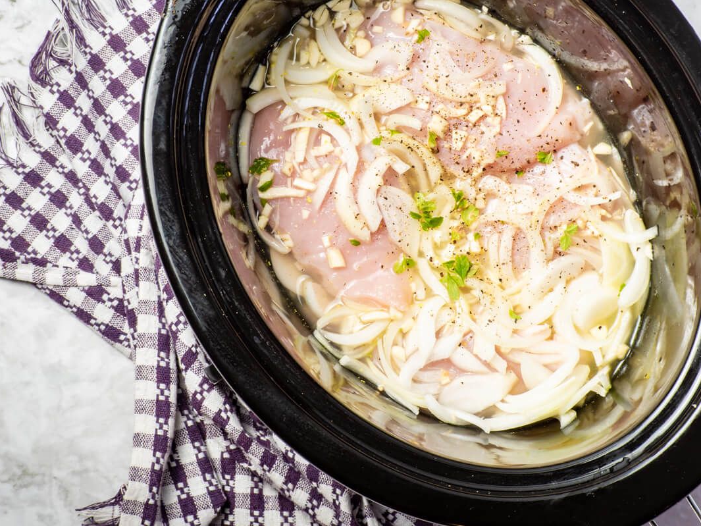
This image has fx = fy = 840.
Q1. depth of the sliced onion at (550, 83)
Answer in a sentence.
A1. The distance from the camera to the sliced onion at (550, 83) is 0.464 meters.

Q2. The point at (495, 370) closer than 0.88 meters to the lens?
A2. yes

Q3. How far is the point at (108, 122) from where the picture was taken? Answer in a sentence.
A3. From where the picture was taken, the point at (108, 122) is about 0.492 meters away.

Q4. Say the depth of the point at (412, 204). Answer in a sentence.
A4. Along the camera's viewing axis, the point at (412, 204) is 0.454 meters out.

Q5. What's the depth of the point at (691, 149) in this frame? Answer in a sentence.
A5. The z-distance from the camera to the point at (691, 149) is 0.405 meters.

